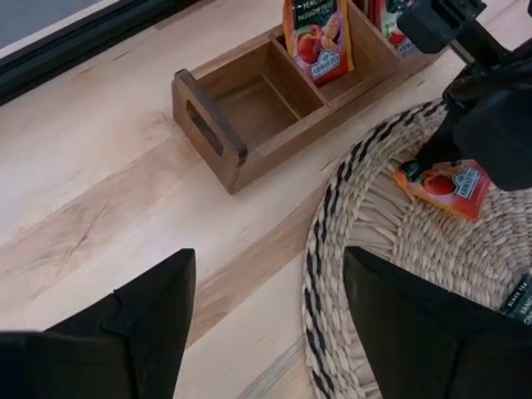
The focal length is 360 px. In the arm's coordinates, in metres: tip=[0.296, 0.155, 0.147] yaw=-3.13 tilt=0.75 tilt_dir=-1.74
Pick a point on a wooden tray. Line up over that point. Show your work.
Wooden tray: pixel (253, 111)
Going straight down, the gripper lands at: (219, 312)
Gap right in the picture: about 0.022 m
Gap up in the picture: about 0.152 m
Picture right, in the arm's axes = (cos(yaw), sin(yaw)) = (cos(-3.13), sin(-3.13)) = (-1.000, -0.012)
Picture up, in the arm's axes = (-sin(yaw), cos(yaw)) = (0.012, -1.000)
Move = gap right * picture right + gap up * picture up = 0.022 * (-1.000, -0.012) + 0.152 * (0.012, -1.000) = (-0.020, -0.152) m
Goal = tip + move = (0.296, 0.155) + (-0.020, -0.152) = (0.276, 0.003) m
Length of the move = sqrt((-0.020)^2 + (-0.152)^2) = 0.153 m
Lined up to begin with (within 0.02 m)? 0.153 >= 0.02, so no
